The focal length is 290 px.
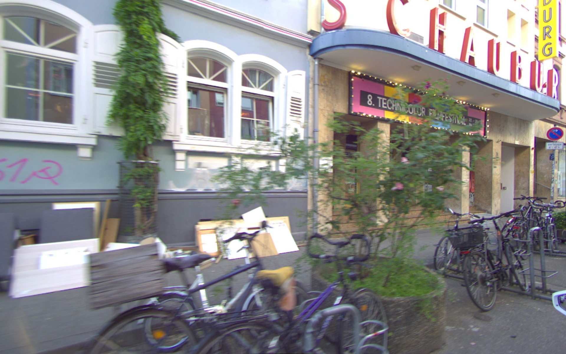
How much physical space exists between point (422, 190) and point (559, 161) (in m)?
20.2

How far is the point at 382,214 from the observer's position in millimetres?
2800

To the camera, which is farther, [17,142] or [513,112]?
[513,112]

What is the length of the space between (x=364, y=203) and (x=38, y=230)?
421cm

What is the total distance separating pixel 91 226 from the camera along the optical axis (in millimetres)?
4417

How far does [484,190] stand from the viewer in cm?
1127

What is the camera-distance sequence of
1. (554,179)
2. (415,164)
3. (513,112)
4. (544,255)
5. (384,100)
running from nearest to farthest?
(415,164)
(384,100)
(544,255)
(513,112)
(554,179)

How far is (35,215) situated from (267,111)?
173 inches

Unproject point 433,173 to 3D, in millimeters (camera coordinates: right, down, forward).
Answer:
(1265, -48, 2474)

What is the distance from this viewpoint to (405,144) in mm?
2748

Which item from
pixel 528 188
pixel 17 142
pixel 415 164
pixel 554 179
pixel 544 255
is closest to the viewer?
pixel 415 164

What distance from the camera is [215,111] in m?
11.5

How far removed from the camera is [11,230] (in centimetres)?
370

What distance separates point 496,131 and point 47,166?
13917mm

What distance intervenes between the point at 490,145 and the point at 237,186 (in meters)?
12.1

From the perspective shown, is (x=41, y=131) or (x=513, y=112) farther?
(x=513, y=112)

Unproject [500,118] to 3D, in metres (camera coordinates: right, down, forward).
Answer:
(8.62, -2.32, 11.59)

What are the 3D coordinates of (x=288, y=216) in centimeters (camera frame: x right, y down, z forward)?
(8, 79, 643)

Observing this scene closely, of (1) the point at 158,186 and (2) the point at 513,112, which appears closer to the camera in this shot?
(1) the point at 158,186

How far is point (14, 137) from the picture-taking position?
4016mm

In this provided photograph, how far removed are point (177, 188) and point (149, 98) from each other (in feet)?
5.04

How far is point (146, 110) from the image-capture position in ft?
15.2

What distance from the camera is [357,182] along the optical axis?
2.76 meters
